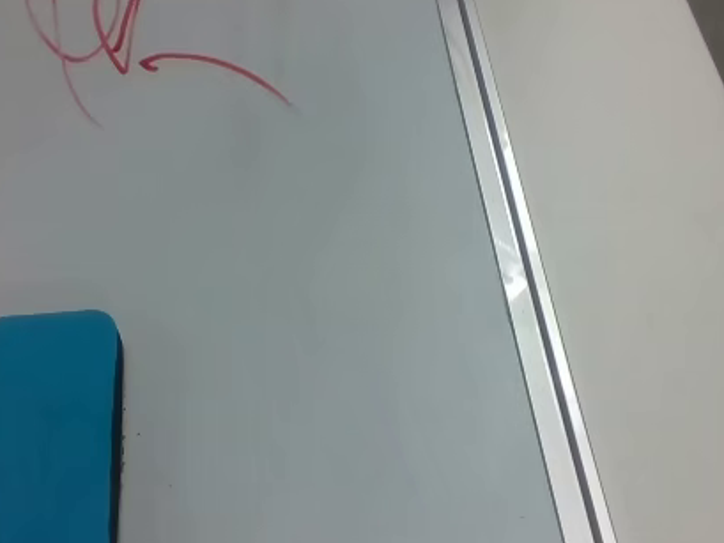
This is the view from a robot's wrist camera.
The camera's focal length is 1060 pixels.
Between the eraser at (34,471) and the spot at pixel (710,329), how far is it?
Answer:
27.0 cm.
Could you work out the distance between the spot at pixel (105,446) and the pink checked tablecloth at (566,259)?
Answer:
I don't see the pink checked tablecloth anywhere in the frame.
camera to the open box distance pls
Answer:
No open box in view, so I can't say.
